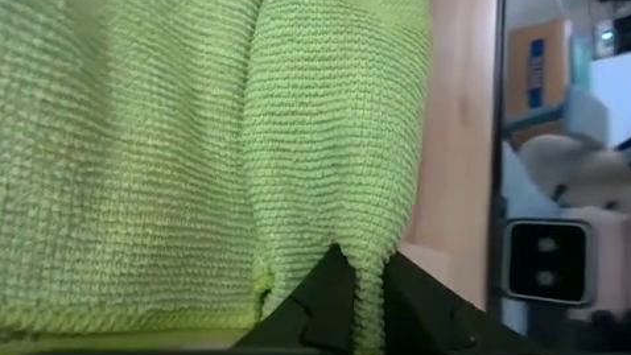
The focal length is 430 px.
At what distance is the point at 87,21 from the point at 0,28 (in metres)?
0.02

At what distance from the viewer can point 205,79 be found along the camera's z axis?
11.1 centimetres

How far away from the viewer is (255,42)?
0.393ft

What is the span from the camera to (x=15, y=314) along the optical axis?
3.06 inches

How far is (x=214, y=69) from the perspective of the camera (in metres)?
0.11

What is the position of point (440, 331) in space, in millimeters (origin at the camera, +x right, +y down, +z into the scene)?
(19, 23, 63)

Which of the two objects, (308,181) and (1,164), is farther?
(308,181)

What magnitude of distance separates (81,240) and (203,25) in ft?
0.20

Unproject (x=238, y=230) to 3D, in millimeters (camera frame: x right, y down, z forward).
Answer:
(-21, 14, 115)

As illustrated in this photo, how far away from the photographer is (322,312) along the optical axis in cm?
6.9

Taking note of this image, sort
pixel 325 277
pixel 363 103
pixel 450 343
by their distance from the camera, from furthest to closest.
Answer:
1. pixel 363 103
2. pixel 325 277
3. pixel 450 343

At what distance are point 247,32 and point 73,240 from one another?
0.07 metres

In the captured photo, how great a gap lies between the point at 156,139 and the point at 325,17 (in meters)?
0.06

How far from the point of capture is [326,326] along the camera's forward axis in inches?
2.52

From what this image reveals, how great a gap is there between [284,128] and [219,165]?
0.063 feet

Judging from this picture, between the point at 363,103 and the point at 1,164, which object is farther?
the point at 363,103

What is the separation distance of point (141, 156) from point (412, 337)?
0.223ft

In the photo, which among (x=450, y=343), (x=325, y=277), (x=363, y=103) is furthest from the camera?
(x=363, y=103)

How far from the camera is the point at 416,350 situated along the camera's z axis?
67 mm

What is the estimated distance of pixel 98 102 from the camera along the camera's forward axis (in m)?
0.09

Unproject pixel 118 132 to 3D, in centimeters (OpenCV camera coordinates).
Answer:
(-4.2, -0.9, 9.3)

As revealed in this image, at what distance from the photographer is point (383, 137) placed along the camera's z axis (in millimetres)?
108

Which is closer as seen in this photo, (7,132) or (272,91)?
(7,132)
